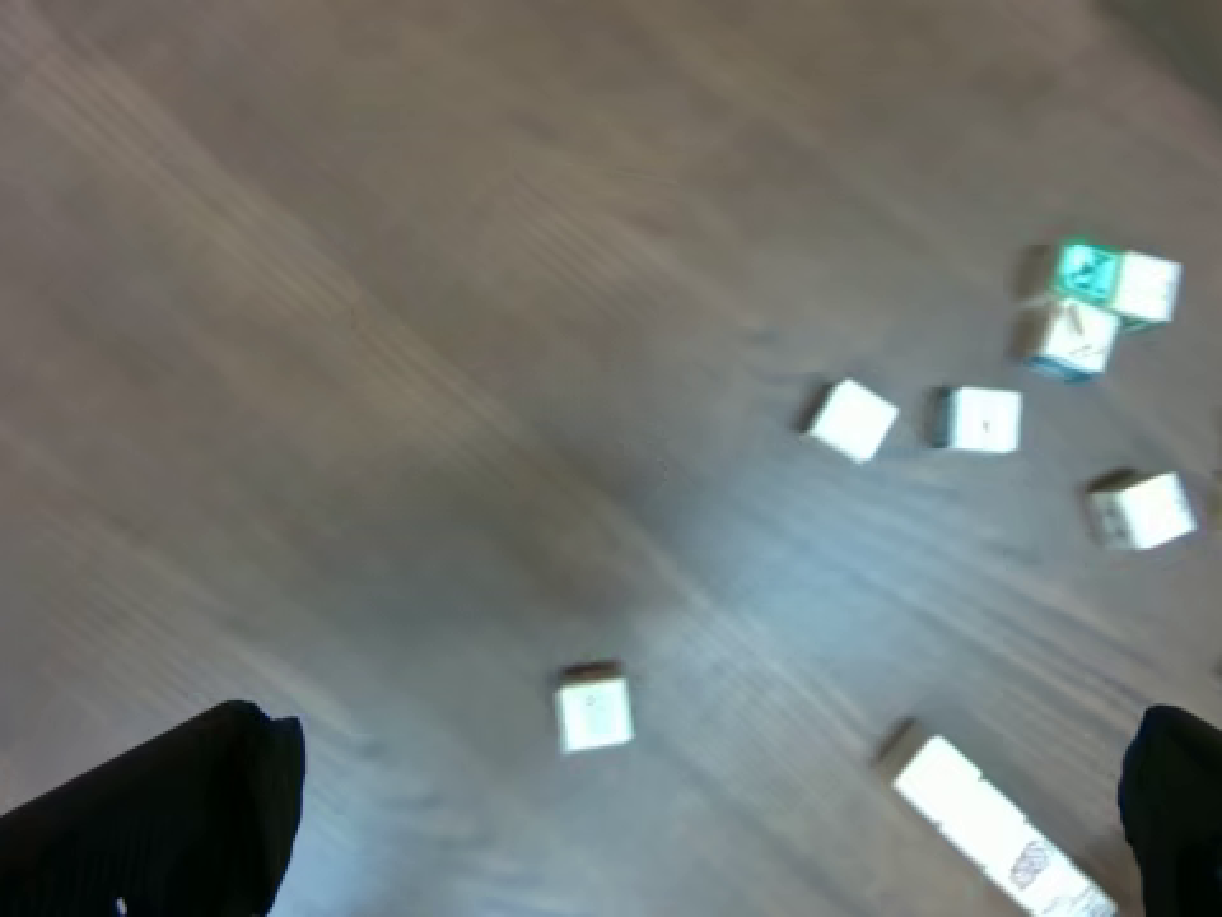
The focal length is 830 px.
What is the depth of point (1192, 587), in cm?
43.8
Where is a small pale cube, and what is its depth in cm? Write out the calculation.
Position in the image: (856, 419)
Endpoints: (826, 404), (883, 438)
Apparent span = sqrt((883 - 826)^2 + (438 - 404)^2) = 66 px
Real span: about 3.2 cm
Depth = focal length * real span / apparent span = 830 * 3.2 / 66 = 40.2 cm
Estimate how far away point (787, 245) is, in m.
0.432
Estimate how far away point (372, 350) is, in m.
0.413
